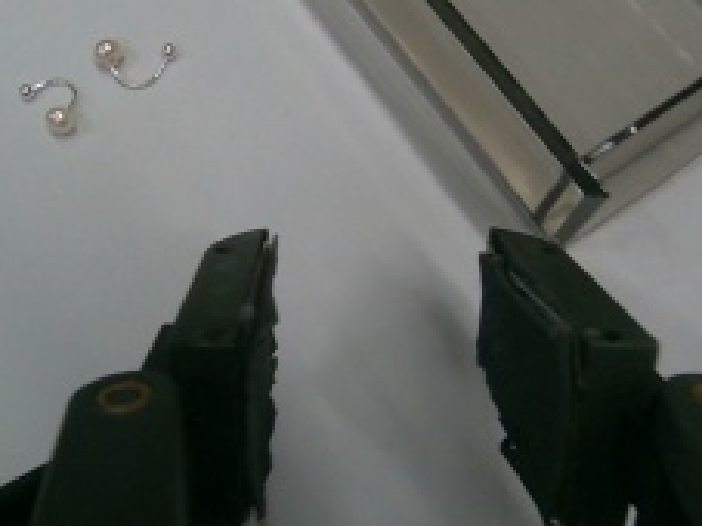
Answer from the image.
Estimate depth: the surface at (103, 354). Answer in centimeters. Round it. 13 cm
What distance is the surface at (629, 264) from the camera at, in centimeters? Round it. 13 cm
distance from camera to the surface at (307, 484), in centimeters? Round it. 12 cm
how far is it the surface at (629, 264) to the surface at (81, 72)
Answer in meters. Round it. 0.12 m
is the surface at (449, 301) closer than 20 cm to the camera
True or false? True
